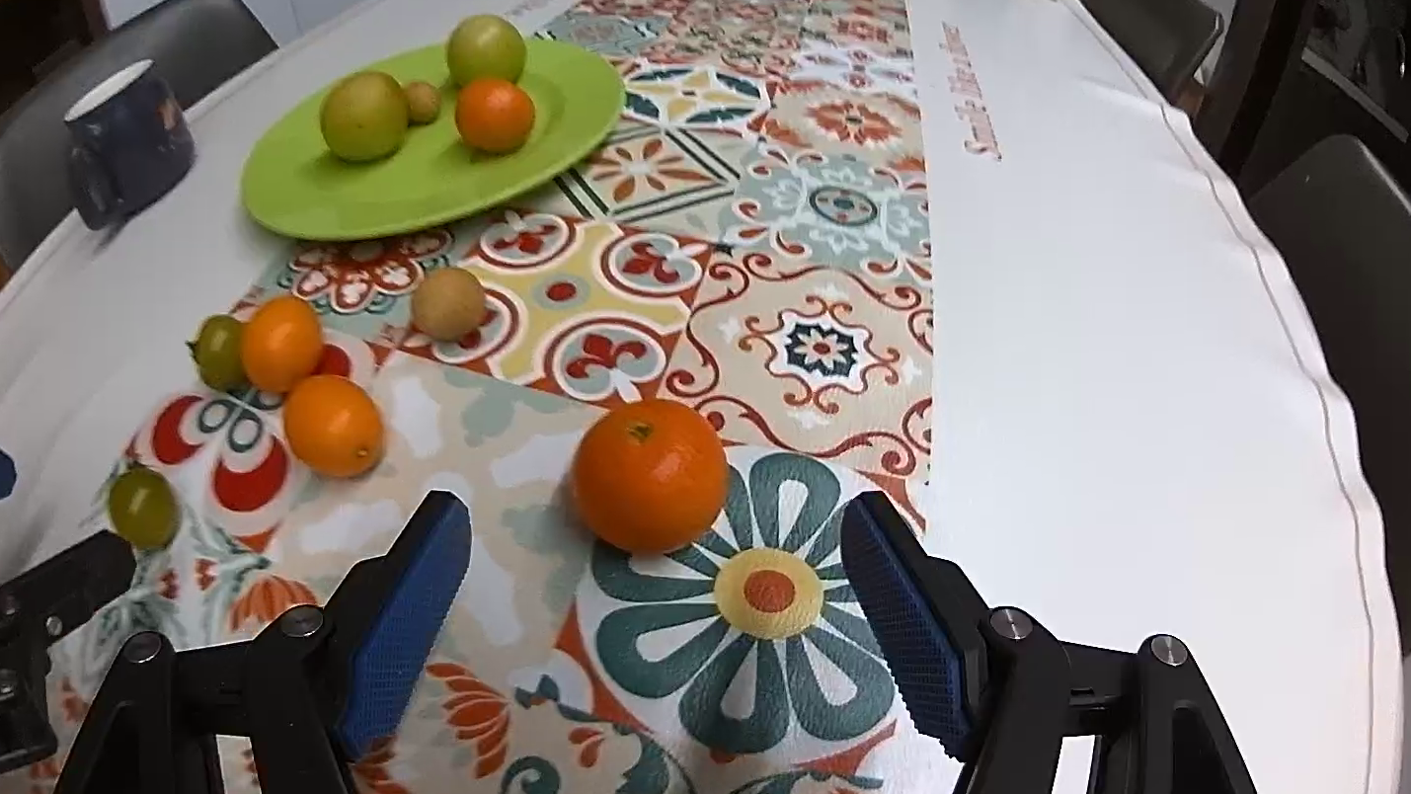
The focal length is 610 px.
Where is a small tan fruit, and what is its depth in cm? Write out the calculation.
Position in the image: (451, 299)
Edge pixels: (448, 268), (448, 341)
Apparent size = 341 - 268 = 73 px
True size ≈ 2.6 cm
Distance = focal length × true size / apparent size = 610 × 2.6 / 73 = 21.7 cm
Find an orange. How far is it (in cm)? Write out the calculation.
Position in the image: (649, 473)
Edge pixels: (571, 476), (727, 476)
Apparent size = 727 - 571 = 156 px
True size ≈ 4.0 cm
Distance = focal length × true size / apparent size = 610 × 4.0 / 156 = 15.6 cm
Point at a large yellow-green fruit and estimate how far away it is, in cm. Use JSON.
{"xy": [485, 45], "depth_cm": 31.9}
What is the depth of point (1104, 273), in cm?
24.3
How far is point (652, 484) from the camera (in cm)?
14.3
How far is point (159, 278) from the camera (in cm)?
25.1
